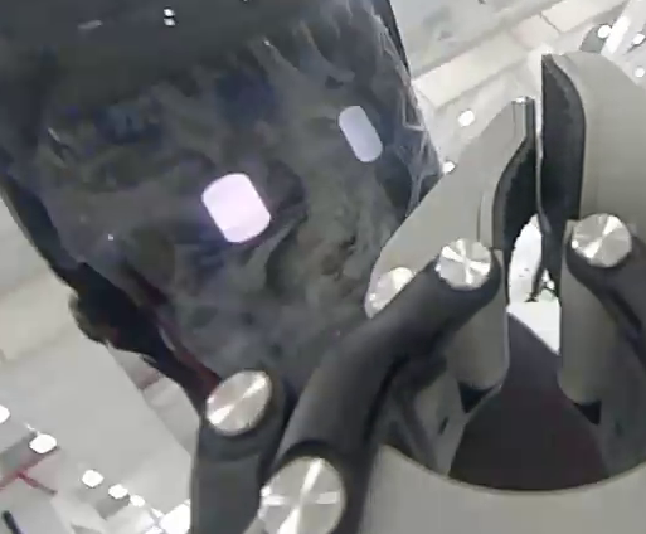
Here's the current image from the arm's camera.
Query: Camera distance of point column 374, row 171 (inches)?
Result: 9.2 inches.
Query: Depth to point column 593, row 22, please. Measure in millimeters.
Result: 5960 millimeters.
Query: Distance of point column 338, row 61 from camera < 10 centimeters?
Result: Nope.
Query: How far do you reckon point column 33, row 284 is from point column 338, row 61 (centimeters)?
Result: 618.2 centimeters.
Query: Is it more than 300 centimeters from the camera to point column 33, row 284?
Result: Yep.
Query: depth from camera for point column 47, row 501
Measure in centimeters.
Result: 702.6 centimeters.
